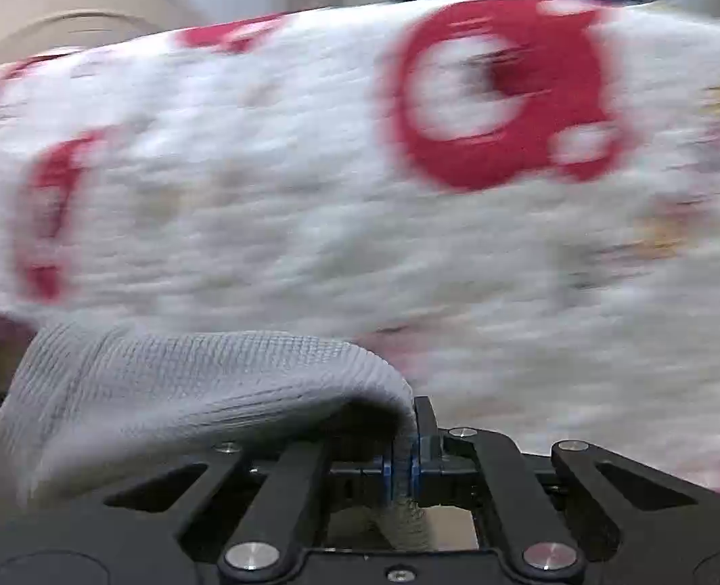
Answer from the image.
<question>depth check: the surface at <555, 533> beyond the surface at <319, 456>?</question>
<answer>No.</answer>
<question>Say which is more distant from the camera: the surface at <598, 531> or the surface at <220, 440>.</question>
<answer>The surface at <220, 440>.</answer>
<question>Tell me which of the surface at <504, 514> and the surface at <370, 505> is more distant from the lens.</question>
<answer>The surface at <370, 505>.</answer>
